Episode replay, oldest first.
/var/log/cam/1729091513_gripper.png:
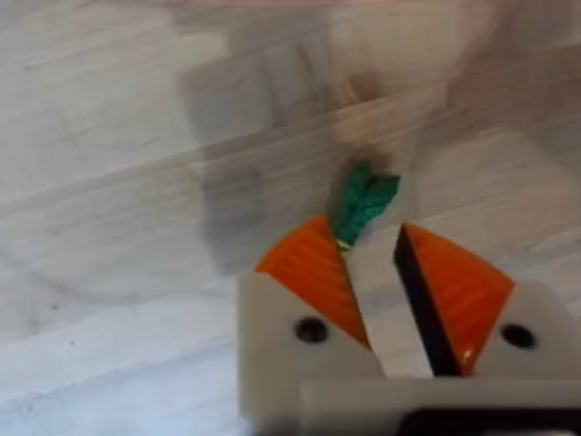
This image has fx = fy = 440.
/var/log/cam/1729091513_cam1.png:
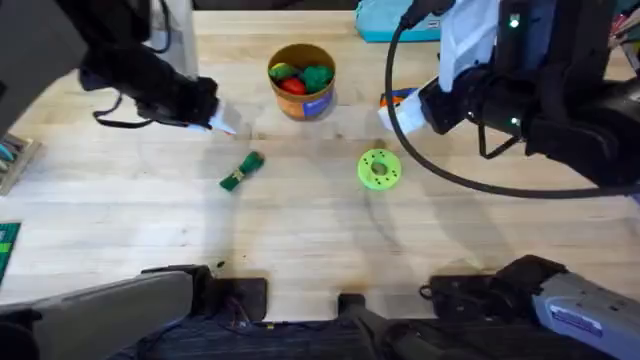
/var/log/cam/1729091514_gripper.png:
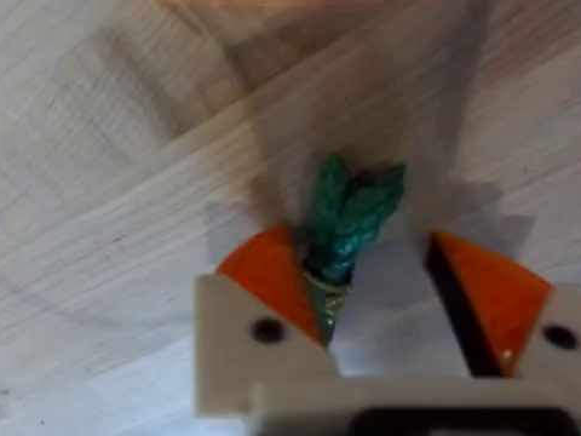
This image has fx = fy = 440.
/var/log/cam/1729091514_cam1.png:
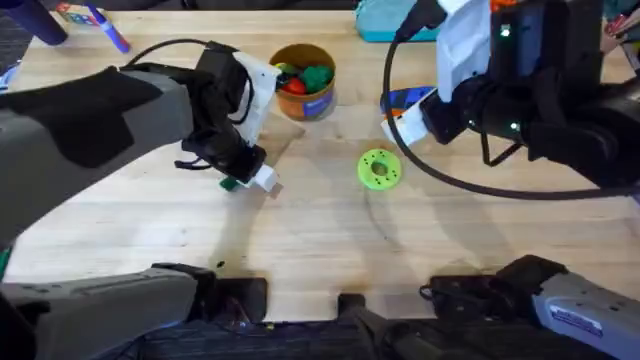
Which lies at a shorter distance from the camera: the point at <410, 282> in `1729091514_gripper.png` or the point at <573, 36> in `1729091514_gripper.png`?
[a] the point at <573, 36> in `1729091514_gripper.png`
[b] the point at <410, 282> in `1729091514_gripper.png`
[a] the point at <573, 36> in `1729091514_gripper.png`
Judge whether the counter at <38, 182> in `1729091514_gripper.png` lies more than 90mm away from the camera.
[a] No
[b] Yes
[b] Yes
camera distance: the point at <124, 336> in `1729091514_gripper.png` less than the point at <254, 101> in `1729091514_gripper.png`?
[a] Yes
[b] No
[b] No
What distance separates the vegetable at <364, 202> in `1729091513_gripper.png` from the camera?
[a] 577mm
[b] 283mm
[b] 283mm
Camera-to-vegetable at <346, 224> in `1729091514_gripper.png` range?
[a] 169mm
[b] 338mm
[a] 169mm
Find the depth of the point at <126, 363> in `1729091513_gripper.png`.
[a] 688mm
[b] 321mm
[b] 321mm
